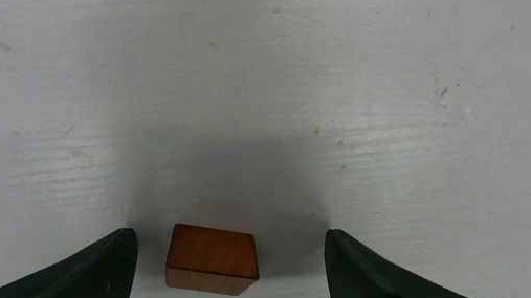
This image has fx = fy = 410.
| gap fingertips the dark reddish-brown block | 0.3 inches |
